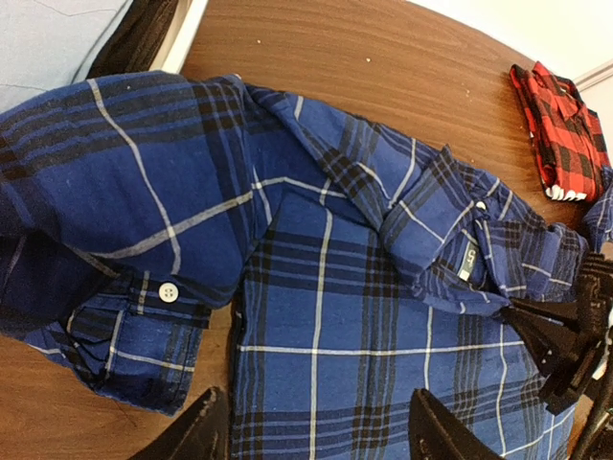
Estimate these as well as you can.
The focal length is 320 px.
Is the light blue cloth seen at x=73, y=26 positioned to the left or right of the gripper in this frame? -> Left
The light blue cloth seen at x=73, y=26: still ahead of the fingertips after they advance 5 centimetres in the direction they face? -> Yes
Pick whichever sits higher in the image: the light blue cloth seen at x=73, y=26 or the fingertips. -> The light blue cloth seen at x=73, y=26
